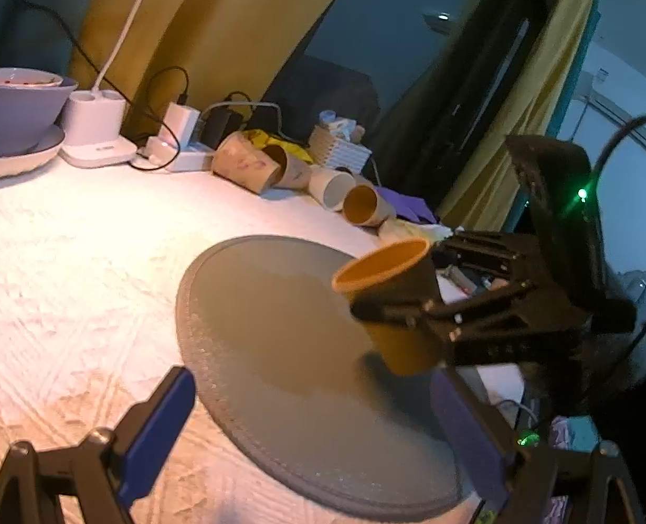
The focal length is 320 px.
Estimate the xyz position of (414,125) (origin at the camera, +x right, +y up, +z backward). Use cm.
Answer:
(36.2, 54.4, -115.9)

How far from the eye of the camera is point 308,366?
0.212m

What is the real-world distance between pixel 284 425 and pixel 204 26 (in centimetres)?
48.9

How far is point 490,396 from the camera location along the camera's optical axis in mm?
296

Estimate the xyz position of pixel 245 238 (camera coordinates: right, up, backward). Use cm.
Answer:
(-8.0, 2.5, -32.5)

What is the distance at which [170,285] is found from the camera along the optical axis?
0.212 metres

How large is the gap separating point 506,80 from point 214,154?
122.9 cm

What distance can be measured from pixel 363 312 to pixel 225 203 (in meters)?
0.265

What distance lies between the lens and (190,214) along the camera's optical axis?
315 mm

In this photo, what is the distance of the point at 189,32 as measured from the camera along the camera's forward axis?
0.342 m

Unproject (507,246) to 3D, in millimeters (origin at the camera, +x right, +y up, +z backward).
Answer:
(130, 13, -201)

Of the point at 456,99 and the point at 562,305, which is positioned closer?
the point at 562,305

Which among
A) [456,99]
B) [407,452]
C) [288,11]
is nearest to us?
[407,452]

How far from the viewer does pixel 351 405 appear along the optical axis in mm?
198

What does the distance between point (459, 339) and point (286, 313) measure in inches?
5.76

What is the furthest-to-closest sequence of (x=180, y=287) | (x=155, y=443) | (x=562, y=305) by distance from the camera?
1. (x=180, y=287)
2. (x=562, y=305)
3. (x=155, y=443)

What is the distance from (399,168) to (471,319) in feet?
3.932

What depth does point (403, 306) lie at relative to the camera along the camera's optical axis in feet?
0.591

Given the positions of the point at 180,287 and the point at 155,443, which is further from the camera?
the point at 180,287

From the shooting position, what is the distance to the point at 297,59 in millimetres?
551

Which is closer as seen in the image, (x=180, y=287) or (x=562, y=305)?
(x=562, y=305)

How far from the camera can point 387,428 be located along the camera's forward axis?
7.60 inches

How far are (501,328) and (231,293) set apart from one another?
186 millimetres
